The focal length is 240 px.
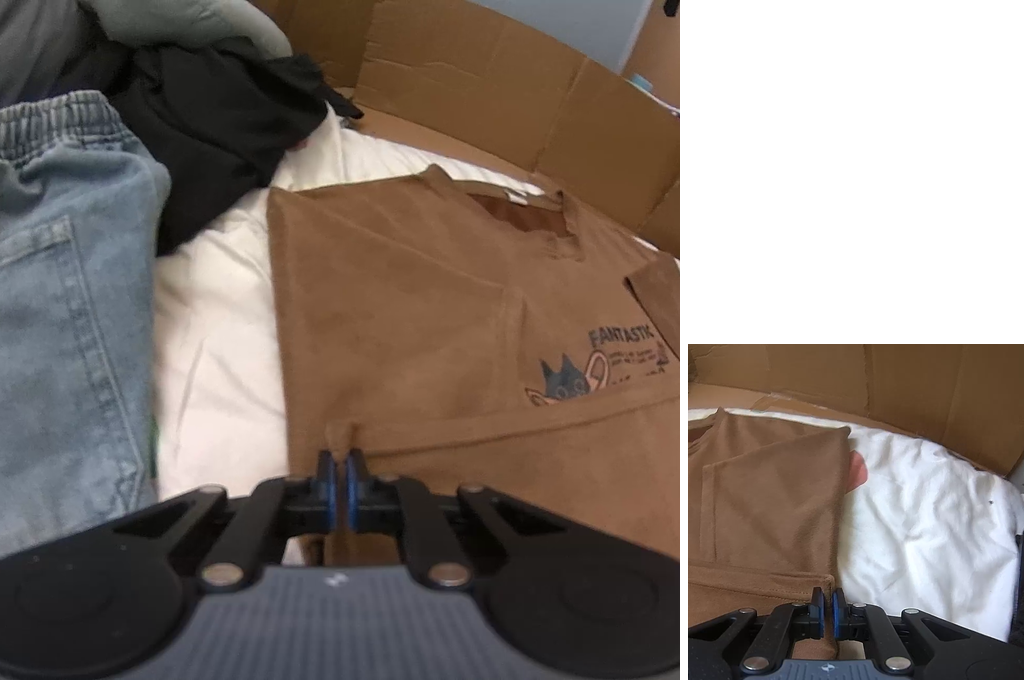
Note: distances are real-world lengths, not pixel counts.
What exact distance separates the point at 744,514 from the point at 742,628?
0.169 metres

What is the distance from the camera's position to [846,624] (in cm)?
9.1

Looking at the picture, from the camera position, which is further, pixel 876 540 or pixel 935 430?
pixel 935 430

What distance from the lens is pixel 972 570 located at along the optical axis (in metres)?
0.205

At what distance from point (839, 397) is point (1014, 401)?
0.248 metres

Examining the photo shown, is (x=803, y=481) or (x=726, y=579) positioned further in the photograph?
(x=803, y=481)

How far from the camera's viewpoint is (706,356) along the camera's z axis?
0.398m

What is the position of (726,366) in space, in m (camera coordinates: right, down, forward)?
(-0.265, -0.326, 0.400)

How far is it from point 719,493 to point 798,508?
0.307ft

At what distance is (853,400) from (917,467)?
152 millimetres

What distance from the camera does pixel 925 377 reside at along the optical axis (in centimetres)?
25.2

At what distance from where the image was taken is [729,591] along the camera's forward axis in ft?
0.501

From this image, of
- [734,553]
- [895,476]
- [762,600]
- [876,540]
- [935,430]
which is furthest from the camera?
[935,430]

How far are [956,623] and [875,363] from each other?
0.997 ft

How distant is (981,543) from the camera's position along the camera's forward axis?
0.728 ft

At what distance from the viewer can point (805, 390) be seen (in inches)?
14.38

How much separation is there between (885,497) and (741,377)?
406 mm

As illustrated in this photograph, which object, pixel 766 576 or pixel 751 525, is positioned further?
pixel 751 525

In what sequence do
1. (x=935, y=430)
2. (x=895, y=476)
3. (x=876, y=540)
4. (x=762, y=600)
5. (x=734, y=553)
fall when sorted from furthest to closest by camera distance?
(x=935, y=430) → (x=895, y=476) → (x=876, y=540) → (x=734, y=553) → (x=762, y=600)

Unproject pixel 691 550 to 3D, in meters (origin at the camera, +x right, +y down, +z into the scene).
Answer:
(-0.154, 0.033, 0.190)

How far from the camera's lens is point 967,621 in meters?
0.181

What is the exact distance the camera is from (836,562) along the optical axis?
200 mm

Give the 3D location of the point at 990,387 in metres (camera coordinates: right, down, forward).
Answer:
(0.147, -0.140, 0.209)
